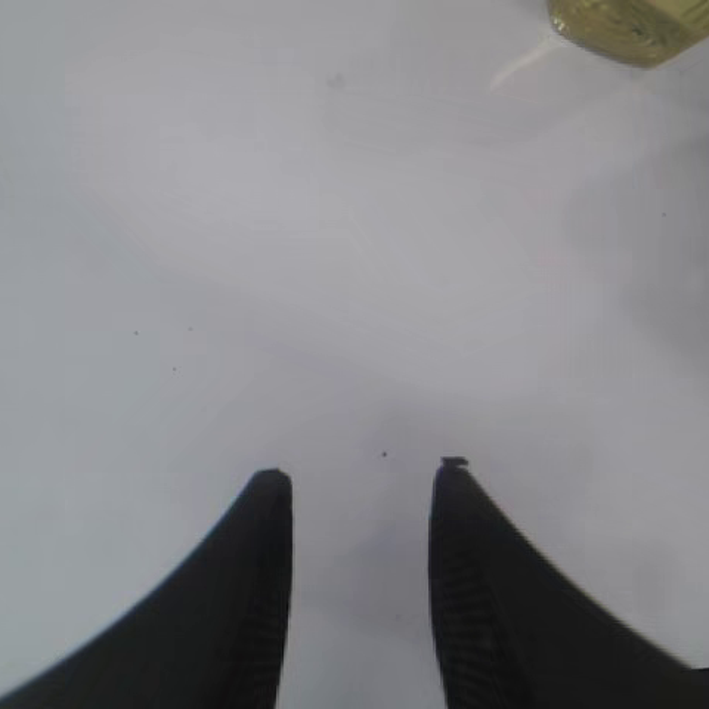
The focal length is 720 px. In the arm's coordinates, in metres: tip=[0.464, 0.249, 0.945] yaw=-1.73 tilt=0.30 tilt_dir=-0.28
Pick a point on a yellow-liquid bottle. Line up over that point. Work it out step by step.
Yellow-liquid bottle: at (641, 33)
Going straight down, the gripper lands at: (340, 375)
Offset right in the image ~ 0.111 m
Offset up in the image ~ 0.132 m
Image right, in the arm's axes = (cos(yaw), sin(yaw)) = (cos(-1.73), sin(-1.73)) = (-0.159, -0.987)
Image up, in the arm's axes = (-sin(yaw), cos(yaw)) = (0.987, -0.159)
Move = offset right * image right + offset up * image up = 0.111 * (-0.159, -0.987) + 0.132 * (0.987, -0.159) = (0.113, -0.131) m
Goal = tip + move = (0.464, 0.249) + (0.113, -0.131) = (0.577, 0.118) m
Distance to move = sqrt(0.113**2 + (-0.131)**2) = 0.173 m
Lined up before moving (within 0.02 m)? 0.173 >= 0.02, so no
